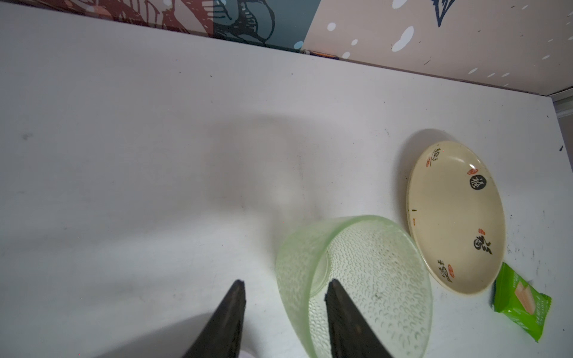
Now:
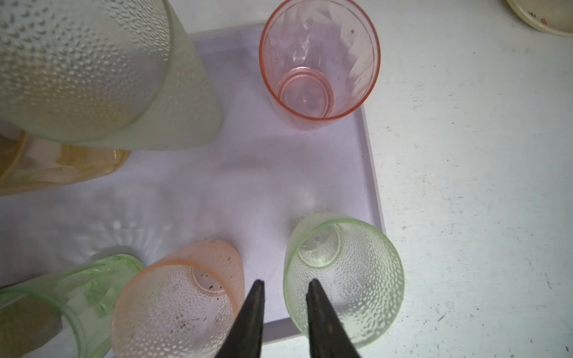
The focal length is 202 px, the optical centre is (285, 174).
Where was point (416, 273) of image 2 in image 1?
out of view
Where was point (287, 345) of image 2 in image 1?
out of view
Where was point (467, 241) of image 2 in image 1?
out of view
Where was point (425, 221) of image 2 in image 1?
out of view
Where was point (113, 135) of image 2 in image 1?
moved
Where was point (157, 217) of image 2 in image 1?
out of view
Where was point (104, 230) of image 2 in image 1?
out of view
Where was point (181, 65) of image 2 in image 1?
moved
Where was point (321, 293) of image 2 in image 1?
on the gripper
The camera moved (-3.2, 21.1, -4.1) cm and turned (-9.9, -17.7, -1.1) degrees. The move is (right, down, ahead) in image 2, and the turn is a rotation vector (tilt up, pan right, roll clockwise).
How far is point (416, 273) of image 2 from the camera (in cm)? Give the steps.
Match in image 1: out of view, so can't triangulate
Depth by eye: about 20.6 cm
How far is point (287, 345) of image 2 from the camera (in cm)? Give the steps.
Match in image 1: out of view, so can't triangulate
Depth by eye: about 20.1 cm
